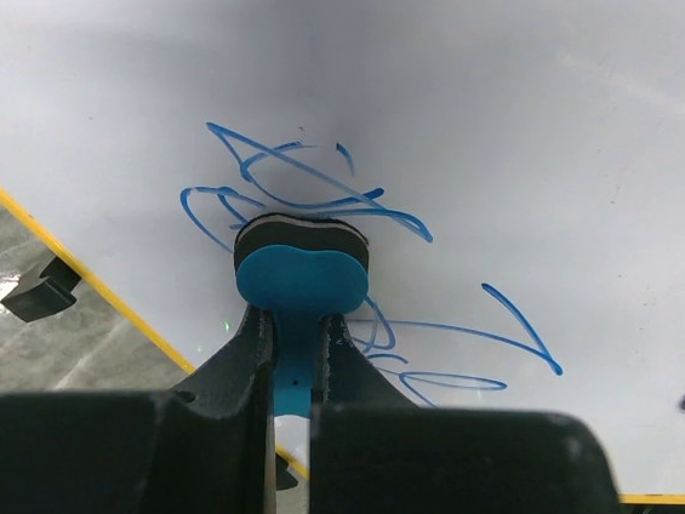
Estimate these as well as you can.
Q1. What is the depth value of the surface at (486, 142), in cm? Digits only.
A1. 11.3

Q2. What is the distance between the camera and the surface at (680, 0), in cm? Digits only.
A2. 8.9

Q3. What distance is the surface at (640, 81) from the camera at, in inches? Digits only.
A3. 3.9

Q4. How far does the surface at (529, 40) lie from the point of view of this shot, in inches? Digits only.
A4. 3.8

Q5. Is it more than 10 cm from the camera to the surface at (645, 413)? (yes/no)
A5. Yes.

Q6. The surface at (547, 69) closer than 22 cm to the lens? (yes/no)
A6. Yes.

